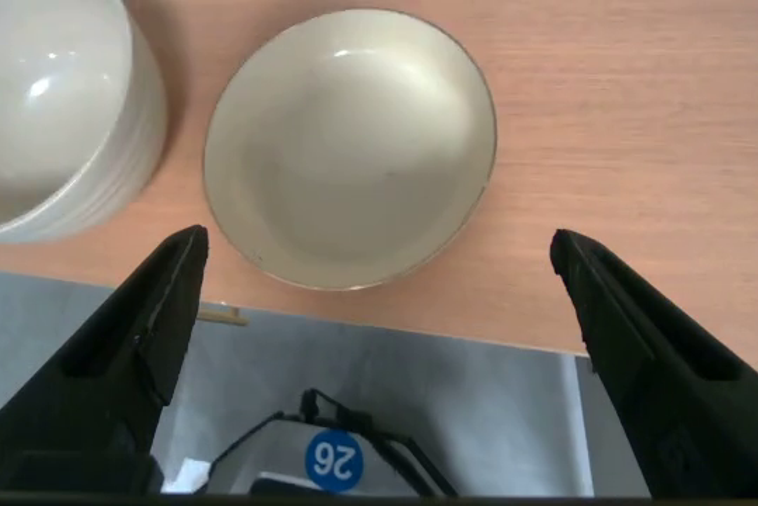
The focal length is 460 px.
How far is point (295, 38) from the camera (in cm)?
23.2
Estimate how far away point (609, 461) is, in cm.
69.7
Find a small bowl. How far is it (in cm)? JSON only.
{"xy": [348, 149], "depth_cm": 24.4}
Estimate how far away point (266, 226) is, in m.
0.24
